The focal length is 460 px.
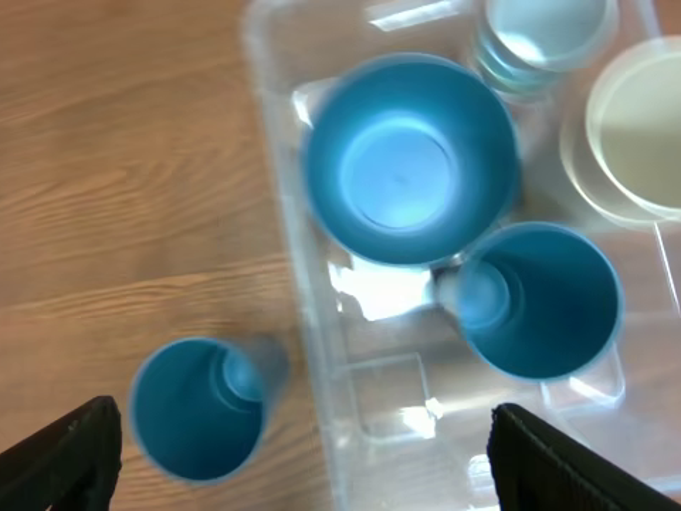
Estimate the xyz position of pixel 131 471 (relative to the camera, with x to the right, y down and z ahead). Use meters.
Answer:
(-0.210, 0.217, 0.446)

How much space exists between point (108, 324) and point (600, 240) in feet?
1.607

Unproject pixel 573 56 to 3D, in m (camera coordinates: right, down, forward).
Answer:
(0.157, -0.135, 0.320)

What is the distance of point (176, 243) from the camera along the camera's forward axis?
1.520ft

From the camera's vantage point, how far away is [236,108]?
1.550 ft

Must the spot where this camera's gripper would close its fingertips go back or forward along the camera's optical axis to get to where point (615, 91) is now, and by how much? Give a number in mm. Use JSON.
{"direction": "forward", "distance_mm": 164}

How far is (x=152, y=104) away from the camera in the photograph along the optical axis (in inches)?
18.79

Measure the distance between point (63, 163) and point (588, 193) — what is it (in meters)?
0.490

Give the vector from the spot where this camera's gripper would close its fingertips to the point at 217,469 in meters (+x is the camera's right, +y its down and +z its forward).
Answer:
(-0.072, 0.103, 0.195)

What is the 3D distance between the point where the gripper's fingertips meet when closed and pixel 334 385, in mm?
362

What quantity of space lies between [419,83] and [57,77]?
39.3cm

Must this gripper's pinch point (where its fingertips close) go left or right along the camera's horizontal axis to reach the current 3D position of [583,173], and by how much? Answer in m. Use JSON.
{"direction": "right", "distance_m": 0.147}

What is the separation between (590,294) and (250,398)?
0.284m

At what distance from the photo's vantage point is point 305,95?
1.536 feet

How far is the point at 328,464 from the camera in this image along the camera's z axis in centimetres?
43.9

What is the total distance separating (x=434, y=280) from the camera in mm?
447

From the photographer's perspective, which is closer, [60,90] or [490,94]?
[490,94]

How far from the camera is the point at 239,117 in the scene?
0.472 m

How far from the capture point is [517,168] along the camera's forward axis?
1.179 ft

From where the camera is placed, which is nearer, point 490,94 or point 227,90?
point 490,94

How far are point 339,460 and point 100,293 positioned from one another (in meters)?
0.295

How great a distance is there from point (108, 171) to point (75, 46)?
0.149 meters

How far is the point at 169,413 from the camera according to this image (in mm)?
322

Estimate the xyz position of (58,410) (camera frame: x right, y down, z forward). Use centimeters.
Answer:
(-29.1, 16.1, 45.4)

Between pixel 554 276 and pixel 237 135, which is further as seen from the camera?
pixel 237 135

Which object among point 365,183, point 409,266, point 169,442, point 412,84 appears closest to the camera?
point 169,442

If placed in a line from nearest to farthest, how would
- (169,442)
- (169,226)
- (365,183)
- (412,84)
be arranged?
(169,442), (412,84), (365,183), (169,226)
